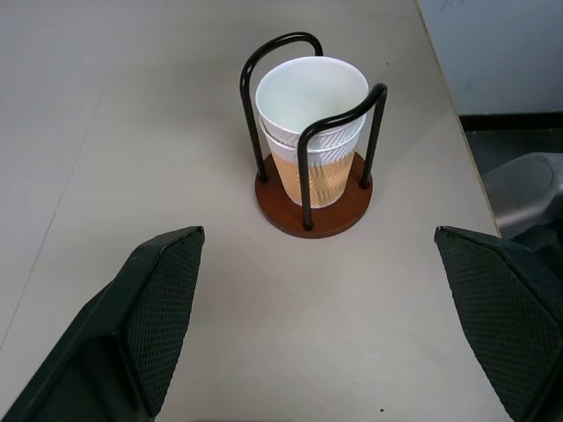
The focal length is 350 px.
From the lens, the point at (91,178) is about 349 mm away.
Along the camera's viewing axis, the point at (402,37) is 409 mm out.
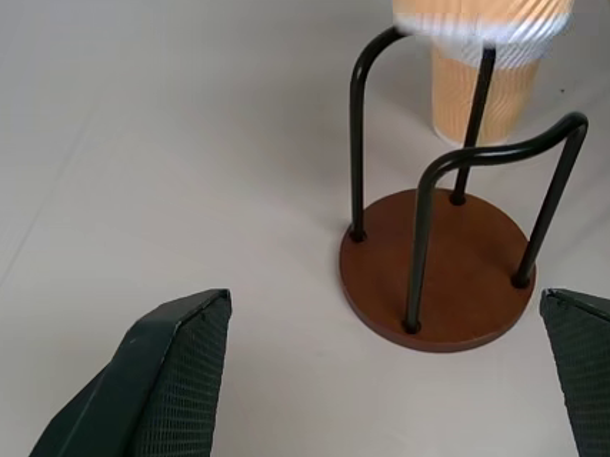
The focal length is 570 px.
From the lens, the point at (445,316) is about 276 mm away.
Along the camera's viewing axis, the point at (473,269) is 292 mm out.
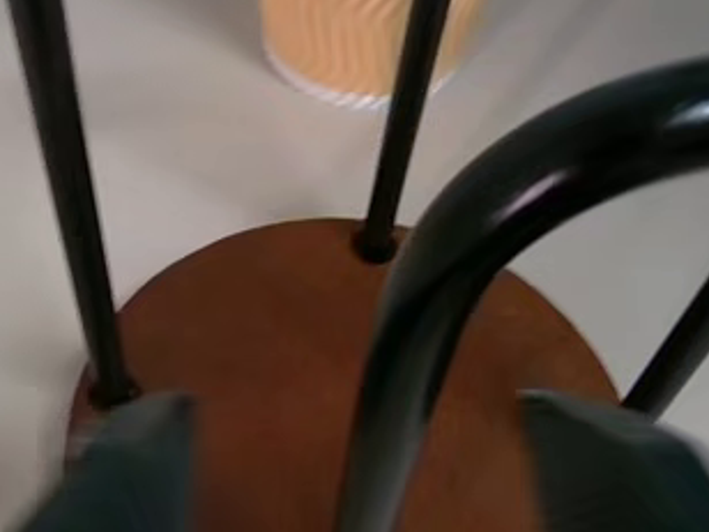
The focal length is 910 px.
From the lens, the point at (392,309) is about 72 mm away.
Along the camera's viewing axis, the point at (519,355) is 182 mm out.
